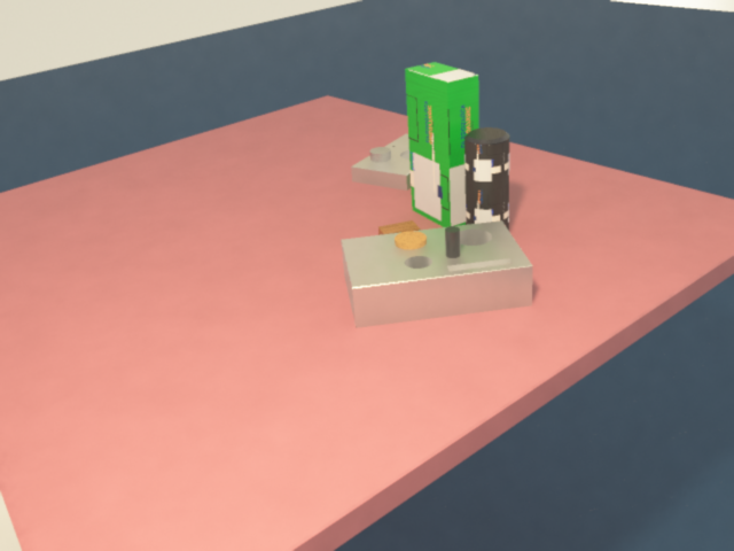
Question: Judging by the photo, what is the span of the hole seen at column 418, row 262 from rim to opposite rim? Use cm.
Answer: 3.0 centimetres

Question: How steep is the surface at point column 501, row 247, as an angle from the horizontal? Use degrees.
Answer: 0°

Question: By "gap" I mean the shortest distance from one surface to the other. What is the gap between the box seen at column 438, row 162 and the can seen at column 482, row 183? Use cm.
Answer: 1.3 centimetres

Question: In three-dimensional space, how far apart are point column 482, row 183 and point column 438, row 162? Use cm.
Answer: 8.0 centimetres

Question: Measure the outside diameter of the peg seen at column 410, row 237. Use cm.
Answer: 3.6 centimetres

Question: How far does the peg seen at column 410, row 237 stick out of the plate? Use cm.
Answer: 0.6 centimetres

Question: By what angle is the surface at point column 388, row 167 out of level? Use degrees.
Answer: 2°

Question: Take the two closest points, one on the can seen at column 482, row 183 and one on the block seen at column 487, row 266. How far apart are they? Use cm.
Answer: 3.4 centimetres

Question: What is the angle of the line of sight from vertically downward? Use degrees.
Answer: 62°

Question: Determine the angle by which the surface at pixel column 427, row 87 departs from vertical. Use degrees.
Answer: 0°

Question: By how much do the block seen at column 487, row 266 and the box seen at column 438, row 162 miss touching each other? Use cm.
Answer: 8.5 centimetres

